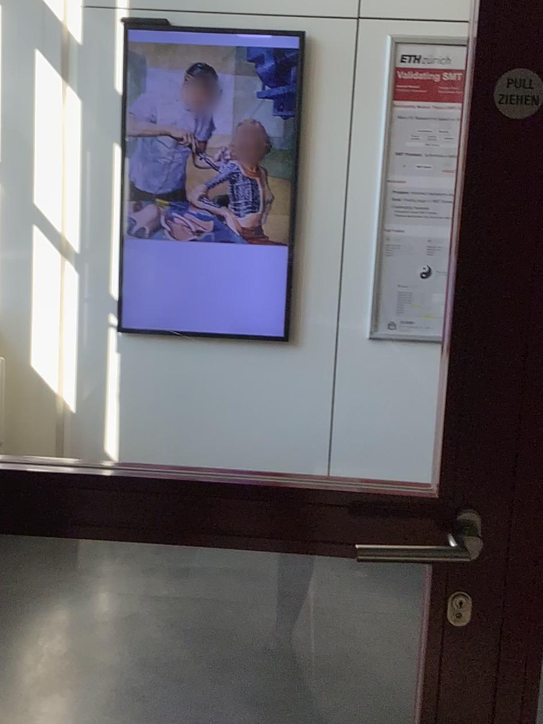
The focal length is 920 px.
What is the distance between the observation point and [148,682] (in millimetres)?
2784

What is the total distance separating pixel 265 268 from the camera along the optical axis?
12.6 feet

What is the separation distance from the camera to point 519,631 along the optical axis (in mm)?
1239

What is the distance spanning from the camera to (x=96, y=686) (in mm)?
2734

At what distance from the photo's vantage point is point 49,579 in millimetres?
3407

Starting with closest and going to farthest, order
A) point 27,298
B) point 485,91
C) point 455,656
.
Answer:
point 485,91 < point 455,656 < point 27,298

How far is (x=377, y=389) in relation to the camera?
3936 mm

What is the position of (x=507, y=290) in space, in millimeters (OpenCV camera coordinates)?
(292, -90, 1153)

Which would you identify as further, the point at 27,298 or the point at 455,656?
the point at 27,298

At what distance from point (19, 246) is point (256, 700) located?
210 cm

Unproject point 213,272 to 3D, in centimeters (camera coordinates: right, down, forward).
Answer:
(-24, -37, 381)

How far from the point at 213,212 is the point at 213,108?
42 cm

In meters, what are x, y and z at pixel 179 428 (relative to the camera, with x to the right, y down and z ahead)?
(-0.40, 0.28, 3.97)

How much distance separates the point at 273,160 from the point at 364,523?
274cm

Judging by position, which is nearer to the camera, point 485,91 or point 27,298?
point 485,91

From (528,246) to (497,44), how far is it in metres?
0.25

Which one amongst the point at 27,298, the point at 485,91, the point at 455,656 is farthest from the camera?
the point at 27,298

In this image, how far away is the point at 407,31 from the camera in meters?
3.64

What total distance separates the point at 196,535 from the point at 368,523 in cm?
23

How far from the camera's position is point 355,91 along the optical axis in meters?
3.69

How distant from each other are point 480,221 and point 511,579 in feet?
1.54

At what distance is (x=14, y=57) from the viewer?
3.69 metres

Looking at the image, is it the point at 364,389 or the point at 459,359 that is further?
the point at 364,389
